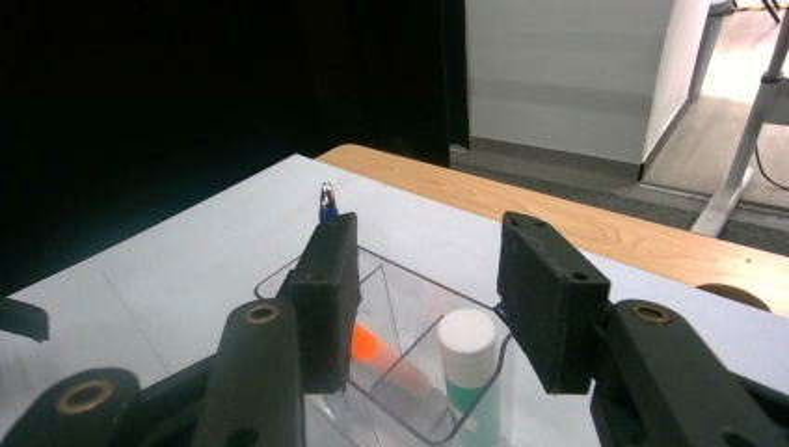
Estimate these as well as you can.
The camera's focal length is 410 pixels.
Query: Is the rounded white cap at pixel x=468, y=328 small enough across to fit a 38 millimeters opening? (Y/N)
Result: Y
Query: In terms of distance to the camera, which is greater: the rounded white cap at pixel x=468, y=328 or the blue pen at pixel x=326, y=200?
Result: the blue pen
Query: how big is the rounded white cap at pixel x=468, y=328 lengthwise
Result: around 33 millimeters
